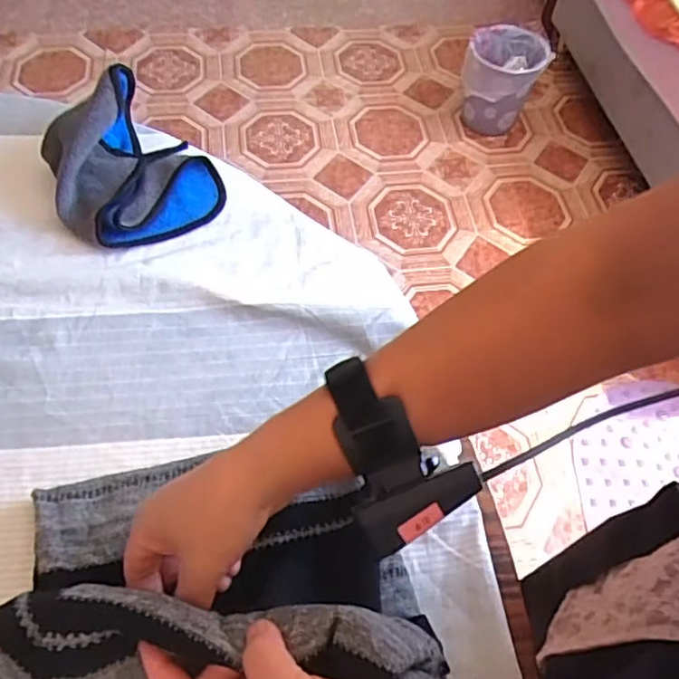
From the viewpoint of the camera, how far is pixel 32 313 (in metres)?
0.50

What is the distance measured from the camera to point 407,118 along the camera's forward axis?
1871 mm

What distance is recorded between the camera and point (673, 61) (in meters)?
1.40

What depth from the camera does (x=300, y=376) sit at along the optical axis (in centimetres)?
48.6

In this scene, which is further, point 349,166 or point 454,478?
point 349,166

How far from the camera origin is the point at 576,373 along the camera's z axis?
0.30 metres

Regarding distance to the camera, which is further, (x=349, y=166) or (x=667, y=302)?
(x=349, y=166)

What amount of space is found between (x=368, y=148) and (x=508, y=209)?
441 mm

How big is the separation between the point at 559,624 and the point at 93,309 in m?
0.46

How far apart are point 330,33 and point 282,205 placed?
179.3 cm

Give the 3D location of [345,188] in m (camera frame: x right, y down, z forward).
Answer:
(0.016, -0.413, 1.693)

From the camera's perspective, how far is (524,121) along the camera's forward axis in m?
1.84

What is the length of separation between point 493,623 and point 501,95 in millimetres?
1583

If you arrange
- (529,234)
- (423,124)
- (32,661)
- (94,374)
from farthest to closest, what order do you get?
(423,124), (529,234), (94,374), (32,661)

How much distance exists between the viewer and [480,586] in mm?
402

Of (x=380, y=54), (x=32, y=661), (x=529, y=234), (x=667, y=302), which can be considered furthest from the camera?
(x=380, y=54)

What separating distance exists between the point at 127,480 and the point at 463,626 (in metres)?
0.24

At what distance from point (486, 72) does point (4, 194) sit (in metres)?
1.45

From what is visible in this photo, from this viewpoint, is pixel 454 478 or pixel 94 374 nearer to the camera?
pixel 454 478

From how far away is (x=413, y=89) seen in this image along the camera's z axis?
194.3 cm

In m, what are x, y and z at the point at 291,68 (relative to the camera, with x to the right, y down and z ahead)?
(-0.155, -0.887, 2.019)

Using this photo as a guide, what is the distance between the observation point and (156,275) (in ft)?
1.69

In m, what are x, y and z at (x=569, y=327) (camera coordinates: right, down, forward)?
(0.108, -0.006, 0.288)
